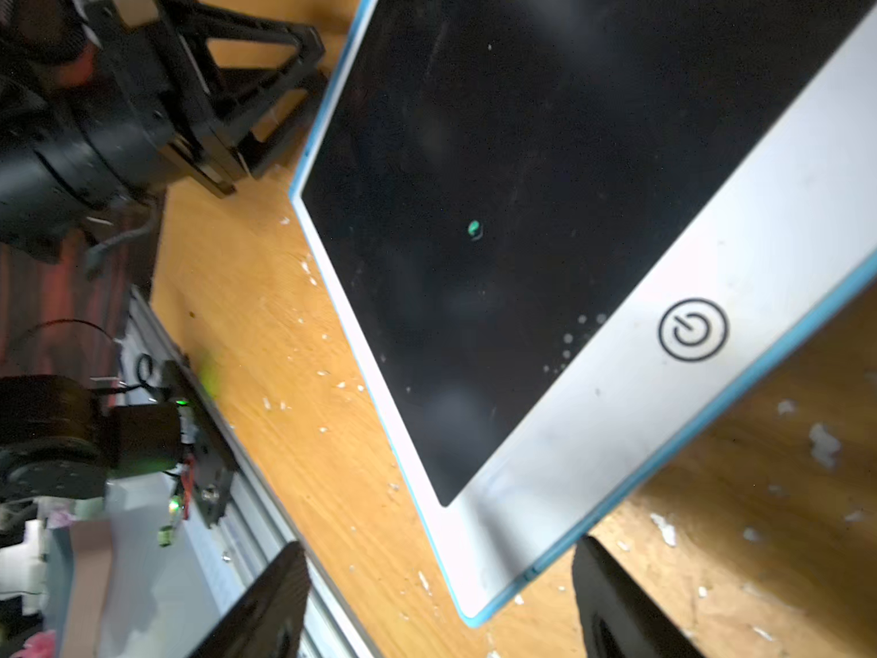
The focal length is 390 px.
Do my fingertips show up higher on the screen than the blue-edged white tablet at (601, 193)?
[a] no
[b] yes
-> [a]
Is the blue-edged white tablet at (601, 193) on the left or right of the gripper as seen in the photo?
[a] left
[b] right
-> [b]
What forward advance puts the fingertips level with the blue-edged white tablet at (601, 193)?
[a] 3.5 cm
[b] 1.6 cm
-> [a]
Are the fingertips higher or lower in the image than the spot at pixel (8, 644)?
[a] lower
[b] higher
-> [b]
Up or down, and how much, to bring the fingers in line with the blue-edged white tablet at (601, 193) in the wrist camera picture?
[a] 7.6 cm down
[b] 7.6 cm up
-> [b]
